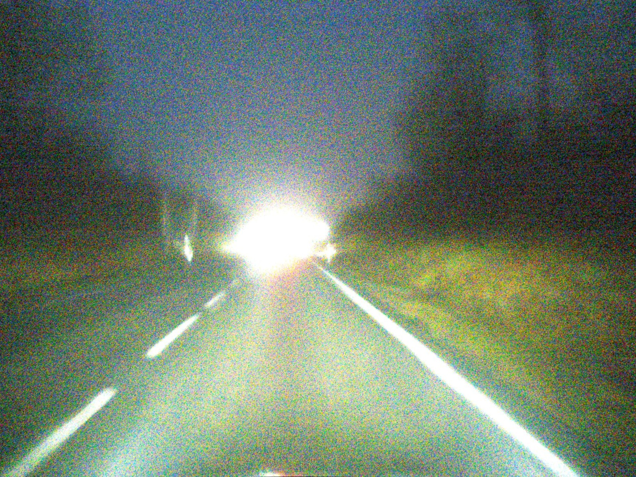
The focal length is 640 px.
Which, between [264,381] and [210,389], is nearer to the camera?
[210,389]

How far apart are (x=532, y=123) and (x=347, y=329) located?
15.7m

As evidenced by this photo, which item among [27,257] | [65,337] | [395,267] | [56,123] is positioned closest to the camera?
[65,337]

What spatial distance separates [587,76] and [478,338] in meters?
10.9

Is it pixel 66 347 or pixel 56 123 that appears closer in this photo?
pixel 66 347

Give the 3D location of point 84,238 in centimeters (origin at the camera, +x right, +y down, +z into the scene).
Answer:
(-1233, 1, 3356)

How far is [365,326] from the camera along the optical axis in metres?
11.6

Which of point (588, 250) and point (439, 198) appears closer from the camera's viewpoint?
point (588, 250)

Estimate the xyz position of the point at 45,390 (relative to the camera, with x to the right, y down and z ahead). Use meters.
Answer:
(-2.78, 1.48, 6.47)

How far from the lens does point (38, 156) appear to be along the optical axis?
2739 centimetres

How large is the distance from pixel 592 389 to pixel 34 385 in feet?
19.6

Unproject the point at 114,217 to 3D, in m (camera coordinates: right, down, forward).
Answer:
(-13.44, -1.32, 41.97)

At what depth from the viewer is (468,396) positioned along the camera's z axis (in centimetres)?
676

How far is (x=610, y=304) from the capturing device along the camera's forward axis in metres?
12.5

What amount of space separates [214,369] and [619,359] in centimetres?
625

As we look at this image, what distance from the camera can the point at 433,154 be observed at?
104 feet

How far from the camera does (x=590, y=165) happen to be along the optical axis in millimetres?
17279

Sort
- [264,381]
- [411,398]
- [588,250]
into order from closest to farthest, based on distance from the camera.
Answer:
[411,398], [264,381], [588,250]

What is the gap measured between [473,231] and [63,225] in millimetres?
18316

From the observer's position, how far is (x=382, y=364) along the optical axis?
8088 millimetres

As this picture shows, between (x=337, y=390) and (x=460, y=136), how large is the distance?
2691 centimetres

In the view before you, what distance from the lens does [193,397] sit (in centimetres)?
633

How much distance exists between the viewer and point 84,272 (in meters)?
26.2
